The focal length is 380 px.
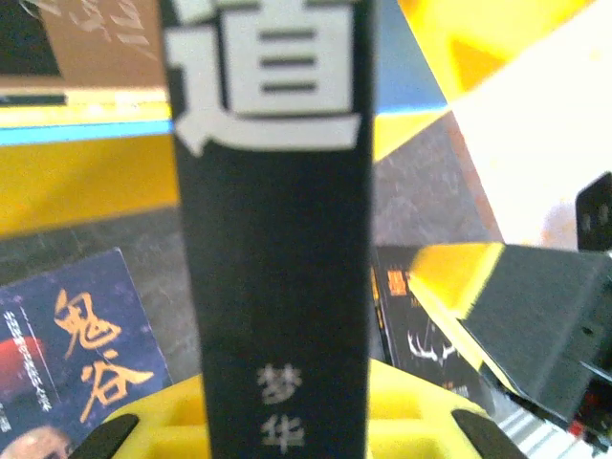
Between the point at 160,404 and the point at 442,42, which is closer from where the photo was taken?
the point at 160,404

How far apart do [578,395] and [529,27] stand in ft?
1.007

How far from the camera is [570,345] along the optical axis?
132 millimetres

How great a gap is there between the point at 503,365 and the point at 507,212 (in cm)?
58.0

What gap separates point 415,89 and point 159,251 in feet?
0.907

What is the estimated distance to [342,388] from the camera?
50 millimetres

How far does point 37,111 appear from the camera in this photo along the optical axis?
16.3cm

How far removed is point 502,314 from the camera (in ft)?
0.454

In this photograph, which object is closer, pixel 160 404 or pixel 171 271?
pixel 160 404

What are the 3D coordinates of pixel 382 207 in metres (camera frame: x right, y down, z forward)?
(0.106, -0.029, 0.491)

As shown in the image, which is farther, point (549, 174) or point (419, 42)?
point (549, 174)

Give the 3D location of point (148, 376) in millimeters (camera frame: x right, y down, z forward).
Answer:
(-110, 105, 269)

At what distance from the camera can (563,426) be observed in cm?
15.5

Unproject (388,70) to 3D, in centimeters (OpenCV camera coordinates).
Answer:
(7.8, -14.4, 33.6)

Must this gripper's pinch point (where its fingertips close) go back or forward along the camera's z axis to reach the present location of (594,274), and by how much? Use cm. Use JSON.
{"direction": "forward", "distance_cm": 3.9}

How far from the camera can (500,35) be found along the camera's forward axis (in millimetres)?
331

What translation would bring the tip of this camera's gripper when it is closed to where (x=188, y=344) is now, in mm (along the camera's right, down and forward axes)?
(-95, 60, 218)

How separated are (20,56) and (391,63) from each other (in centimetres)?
28.6

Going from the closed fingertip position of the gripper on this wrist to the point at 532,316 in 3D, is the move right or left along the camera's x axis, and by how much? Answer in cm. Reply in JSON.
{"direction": "right", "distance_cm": 8.3}

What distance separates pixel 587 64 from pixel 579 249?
1.584 ft

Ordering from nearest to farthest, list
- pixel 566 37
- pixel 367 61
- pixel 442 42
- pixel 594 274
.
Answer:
pixel 367 61 → pixel 594 274 → pixel 442 42 → pixel 566 37

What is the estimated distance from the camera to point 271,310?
0.046 meters

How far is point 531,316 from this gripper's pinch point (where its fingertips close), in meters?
0.092

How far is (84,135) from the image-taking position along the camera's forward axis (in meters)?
0.191

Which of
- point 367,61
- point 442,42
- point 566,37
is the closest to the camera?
point 367,61

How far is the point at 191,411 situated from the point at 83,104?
0.518 ft

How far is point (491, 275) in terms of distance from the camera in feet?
0.468
